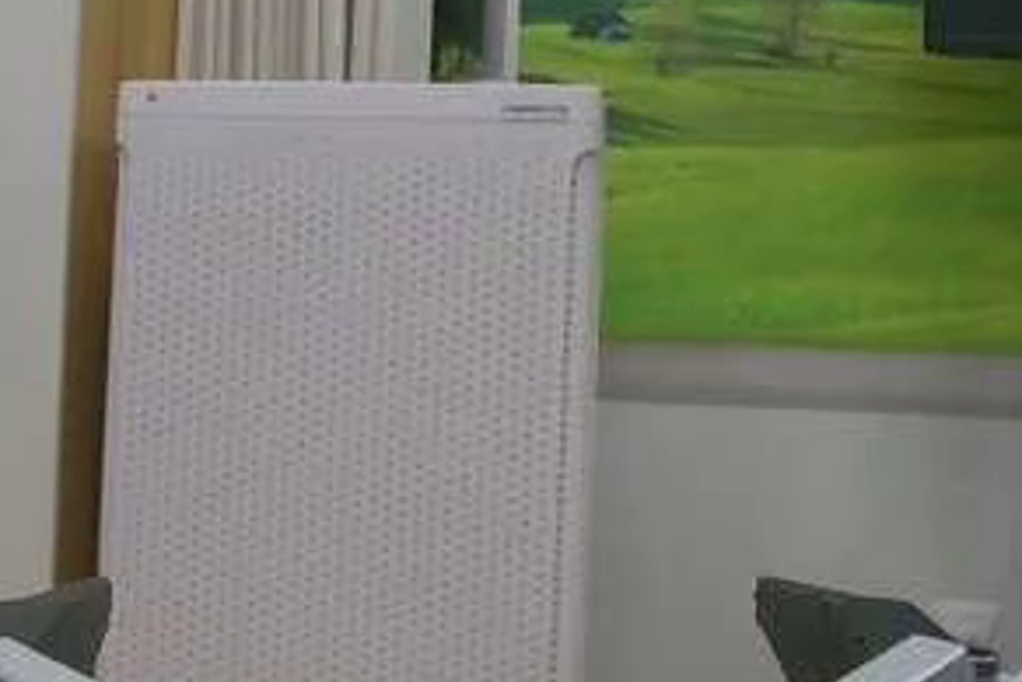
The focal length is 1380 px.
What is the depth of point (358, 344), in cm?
151.1
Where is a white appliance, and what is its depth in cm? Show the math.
Location: (355, 393)
Endpoints: (110, 390), (592, 411)
Span in the image = sqrt((592 - 110)**2 + (411 - 390)**2) = 482 px
Physical span ~ 53.9 cm
Distance from the camera = focal length * physical span / span in the image = 1380 * 53.9 / 482 = 154.3 cm
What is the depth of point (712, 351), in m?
1.941
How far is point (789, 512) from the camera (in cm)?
191.7
